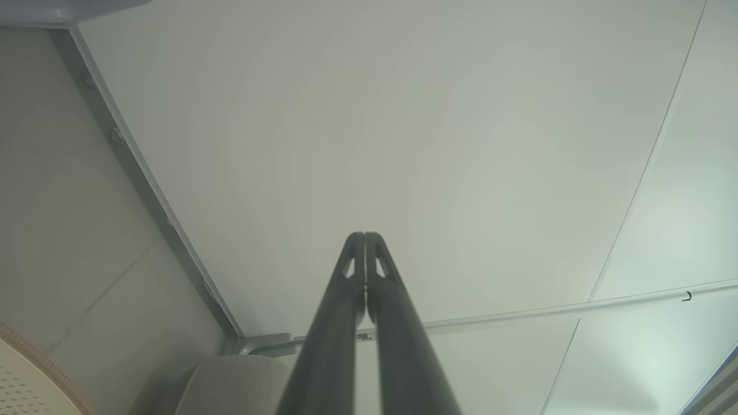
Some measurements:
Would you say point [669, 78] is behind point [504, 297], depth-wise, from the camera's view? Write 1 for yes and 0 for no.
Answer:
0
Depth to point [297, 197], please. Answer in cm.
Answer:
The camera is 67.5 centimetres from point [297, 197].
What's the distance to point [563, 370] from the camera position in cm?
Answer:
Close to 104.8 centimetres.
